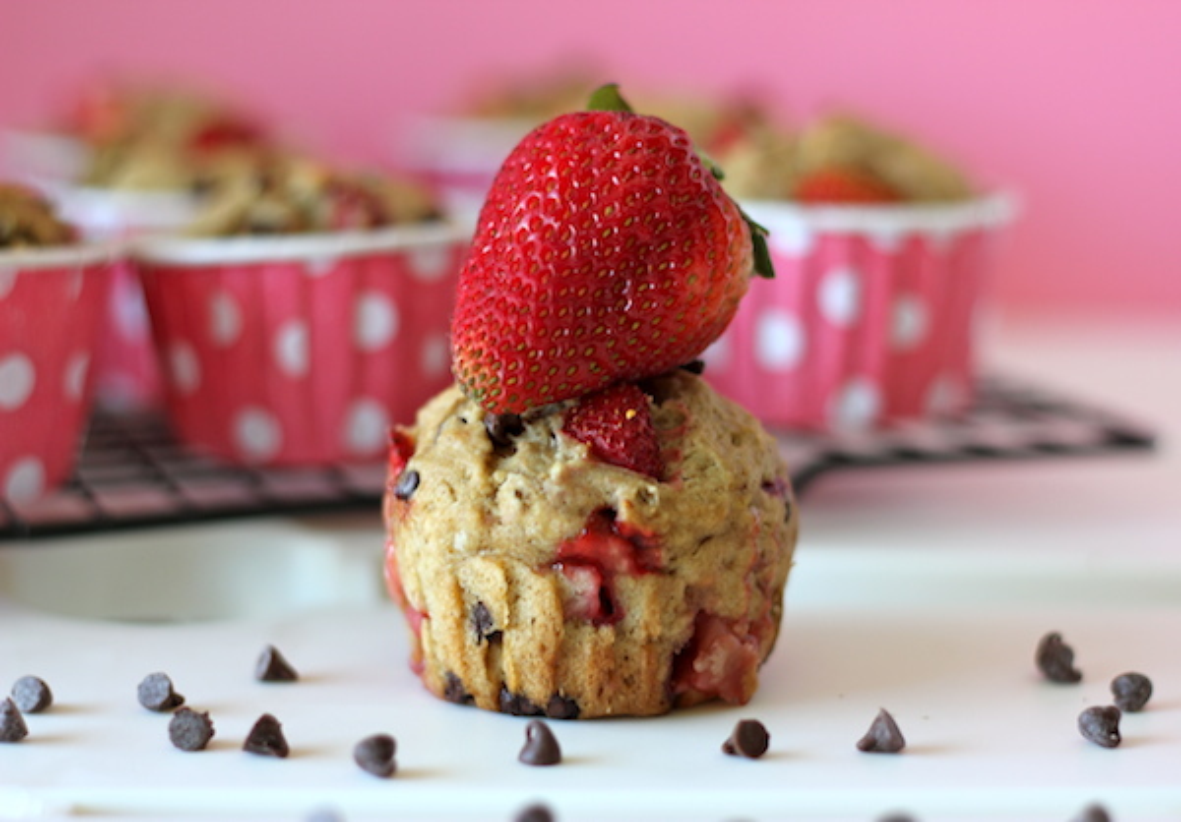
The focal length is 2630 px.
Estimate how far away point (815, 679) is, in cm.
38.8
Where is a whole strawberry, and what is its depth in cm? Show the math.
Pixel: (597, 260)
Opposite edges: (471, 394), (695, 154)
Span in pixels = √((695 - 471)² + (394 - 154)²) = 328 px
Actual span ≈ 4.5 cm
Distance from the camera = focal length · actual span / span in pixels = 2630 · 4.5 / 328 = 36.1 cm
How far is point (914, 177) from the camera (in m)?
0.502
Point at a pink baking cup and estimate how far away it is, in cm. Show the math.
Pixel: (300, 339)
Opposite edges: (162, 354), (449, 319)
Span in pixels = √((449 - 162)² + (354 - 319)²) = 289 px
Actual span ≈ 5.3 cm
Distance from the camera = focal length · actual span / span in pixels = 2630 · 5.3 / 289 = 48.2 cm
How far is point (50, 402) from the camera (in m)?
0.440
